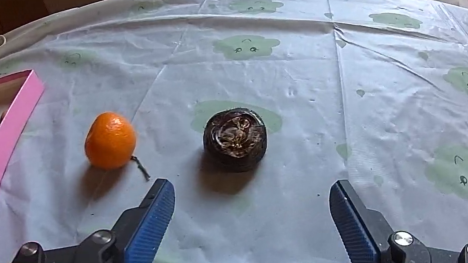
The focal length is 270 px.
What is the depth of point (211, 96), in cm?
22.2
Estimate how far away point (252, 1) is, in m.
0.34
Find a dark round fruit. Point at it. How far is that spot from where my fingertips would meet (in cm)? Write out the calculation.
Where the fingertips would meet: at (253, 185), depth ≈ 12.9 cm
Dark round fruit: at (235, 134), depth ≈ 16.4 cm
Ahead = object depth − fingertip depth = 16.4 − 12.9 = 3.5 cm
Right of the fingertips ≈ -1.1 cm
Down from the fingertips ≈ -2.2 cm
Straight-line distance = √(ahead² + right² + down²) = √(3.5² + (-1.1)² + (-2.2)²) = 4.3 cm
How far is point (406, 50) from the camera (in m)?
0.25
